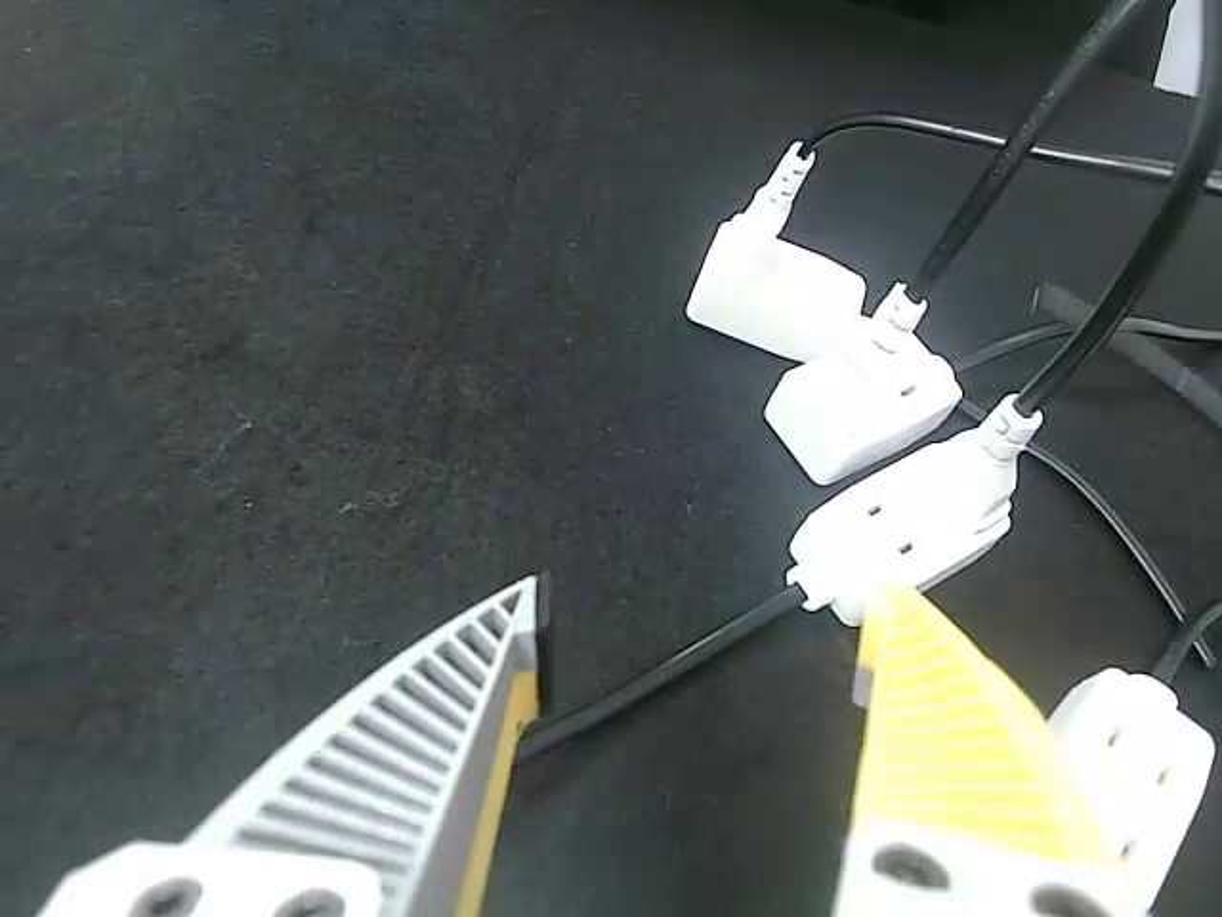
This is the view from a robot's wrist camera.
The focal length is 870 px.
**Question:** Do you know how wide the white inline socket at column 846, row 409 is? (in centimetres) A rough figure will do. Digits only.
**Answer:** 3

